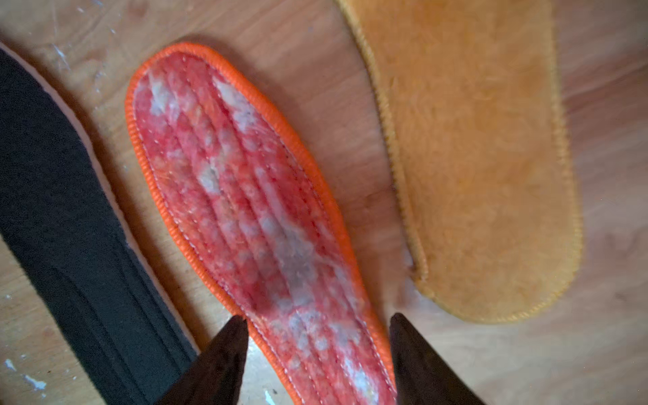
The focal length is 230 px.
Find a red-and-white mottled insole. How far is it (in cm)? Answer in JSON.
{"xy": [241, 198], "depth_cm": 9.9}
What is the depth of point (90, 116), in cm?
11.1
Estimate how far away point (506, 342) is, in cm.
10.1
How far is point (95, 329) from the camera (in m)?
0.127
